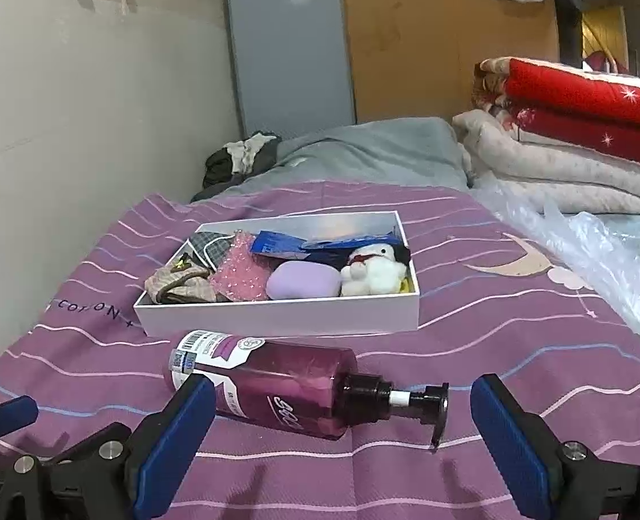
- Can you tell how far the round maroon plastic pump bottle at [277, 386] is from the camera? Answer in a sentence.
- I'd say 194 mm.
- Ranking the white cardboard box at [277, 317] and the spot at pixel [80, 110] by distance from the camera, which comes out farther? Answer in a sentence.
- The spot at pixel [80, 110] is deeper.
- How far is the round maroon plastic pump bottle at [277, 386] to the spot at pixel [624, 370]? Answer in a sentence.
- The distance is about 245 mm.
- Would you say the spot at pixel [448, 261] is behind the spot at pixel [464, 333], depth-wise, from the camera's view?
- yes
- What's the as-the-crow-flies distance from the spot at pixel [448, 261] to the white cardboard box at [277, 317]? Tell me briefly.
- Just about 196 mm.
